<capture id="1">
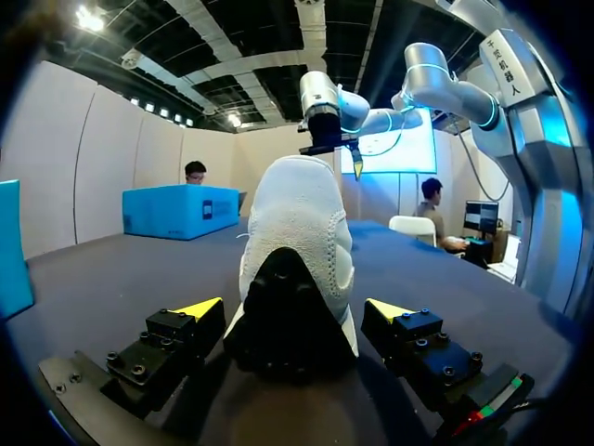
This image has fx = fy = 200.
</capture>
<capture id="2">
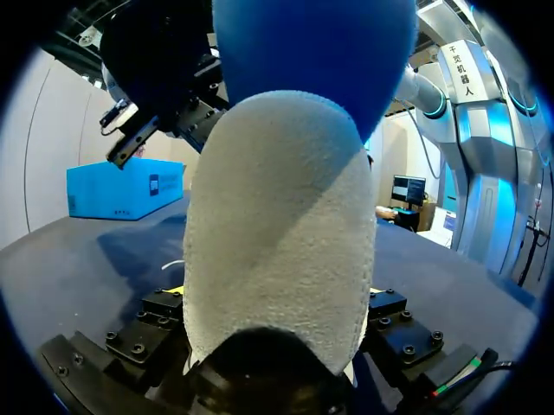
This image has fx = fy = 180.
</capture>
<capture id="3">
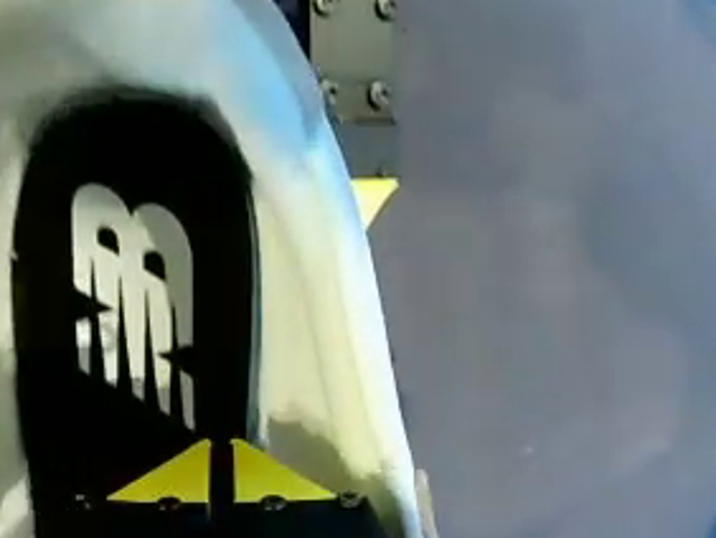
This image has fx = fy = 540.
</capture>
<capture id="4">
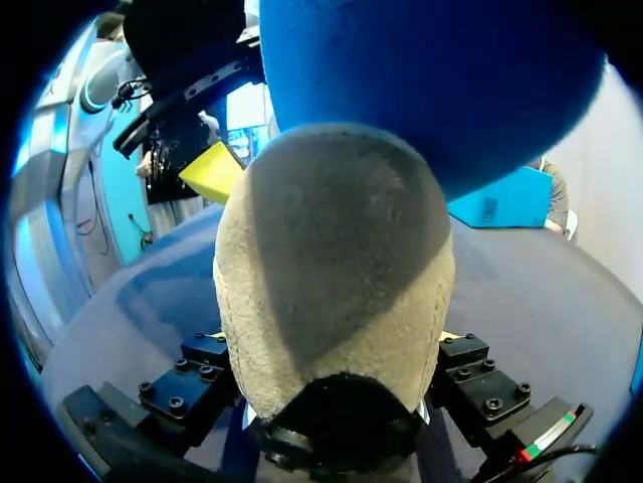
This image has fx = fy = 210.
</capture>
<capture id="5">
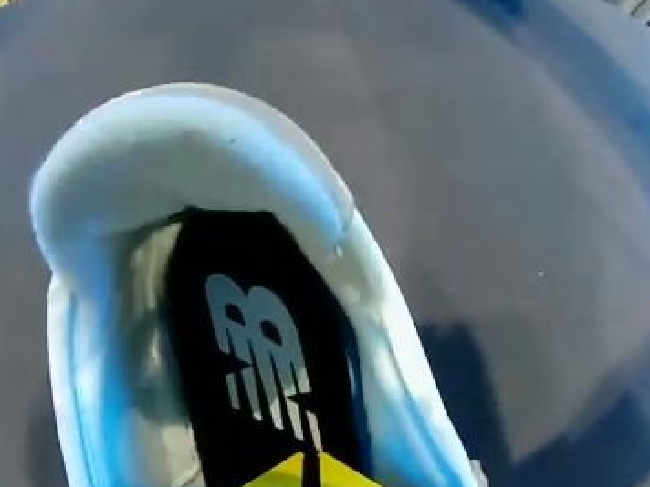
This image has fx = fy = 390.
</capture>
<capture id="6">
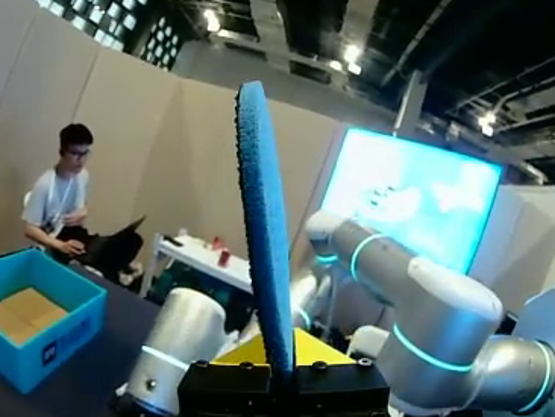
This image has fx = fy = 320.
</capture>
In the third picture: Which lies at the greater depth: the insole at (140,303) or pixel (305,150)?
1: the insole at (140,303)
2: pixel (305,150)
1
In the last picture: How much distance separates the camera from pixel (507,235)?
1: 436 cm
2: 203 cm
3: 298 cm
2
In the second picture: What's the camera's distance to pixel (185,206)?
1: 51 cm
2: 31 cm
1
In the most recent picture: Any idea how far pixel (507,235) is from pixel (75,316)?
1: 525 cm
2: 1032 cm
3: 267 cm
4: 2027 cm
3
